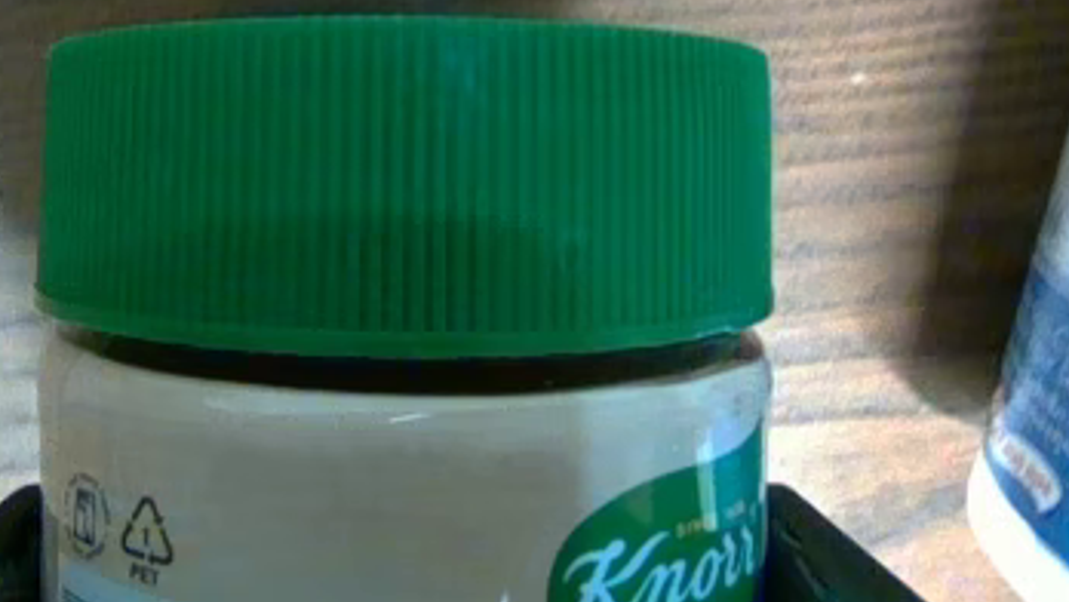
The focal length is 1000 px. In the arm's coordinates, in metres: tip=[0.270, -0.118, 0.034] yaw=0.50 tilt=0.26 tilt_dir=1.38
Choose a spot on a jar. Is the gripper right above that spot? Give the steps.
Jar: at (407, 277)
Where the gripper would land: (342, 355)
Offset right in the picture ≈ -0.002 m
Offset up in the picture ≈ 0.035 m
Picture right, in the arm's axes = (cos(yaw), sin(yaw)) = (cos(0.50), sin(0.50)) = (0.878, 0.479)
Picture up, in the arm's axes = (-sin(yaw), cos(yaw)) = (-0.479, 0.878)
Move = offset right × picture right + offset up × picture up = -0.002 × (0.878, 0.479) + 0.035 × (-0.479, 0.878) = (-0.019, 0.030) m
New position = tip + move = (0.270, -0.118) + (-0.019, 0.030) = (0.251, -0.088) m
Length of the move = √((-0.019)² + 0.030²) = 0.036 m
Lined up (within 0.02 m)? 0.036 ≥ 0.02, so no
